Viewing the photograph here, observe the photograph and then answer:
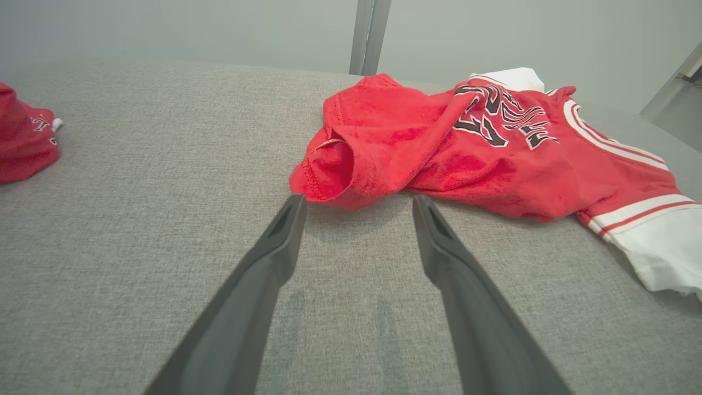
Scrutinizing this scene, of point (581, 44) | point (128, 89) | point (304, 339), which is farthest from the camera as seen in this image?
point (581, 44)

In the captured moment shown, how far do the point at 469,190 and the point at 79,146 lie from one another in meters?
0.296

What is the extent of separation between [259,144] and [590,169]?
311 millimetres

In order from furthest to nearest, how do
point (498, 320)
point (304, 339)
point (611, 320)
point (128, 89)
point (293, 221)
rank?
point (128, 89) → point (611, 320) → point (304, 339) → point (293, 221) → point (498, 320)

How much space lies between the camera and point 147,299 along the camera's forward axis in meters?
0.132

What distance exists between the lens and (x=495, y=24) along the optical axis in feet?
2.105

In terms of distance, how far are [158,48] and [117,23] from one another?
85mm

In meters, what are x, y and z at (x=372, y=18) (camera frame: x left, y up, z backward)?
(-0.052, 0.392, -0.606)

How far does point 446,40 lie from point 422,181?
2.028ft

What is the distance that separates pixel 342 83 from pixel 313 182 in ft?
0.709

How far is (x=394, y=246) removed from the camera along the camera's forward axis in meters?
0.171

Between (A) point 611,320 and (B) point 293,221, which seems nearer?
(B) point 293,221

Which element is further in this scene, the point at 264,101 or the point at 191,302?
the point at 264,101

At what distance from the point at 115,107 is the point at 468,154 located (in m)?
0.311

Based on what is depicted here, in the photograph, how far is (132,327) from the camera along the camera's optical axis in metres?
0.123

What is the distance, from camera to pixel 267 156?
0.697ft

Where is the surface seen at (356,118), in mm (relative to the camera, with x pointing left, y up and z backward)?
(-6, 62, -237)

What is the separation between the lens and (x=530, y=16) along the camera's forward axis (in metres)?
0.636

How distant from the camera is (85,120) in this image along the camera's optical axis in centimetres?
21.9

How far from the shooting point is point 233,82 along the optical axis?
30.3cm

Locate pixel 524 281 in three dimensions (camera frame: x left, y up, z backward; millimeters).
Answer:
(-111, -60, -168)

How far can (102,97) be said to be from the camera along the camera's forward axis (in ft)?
0.811

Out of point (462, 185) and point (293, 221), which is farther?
point (462, 185)
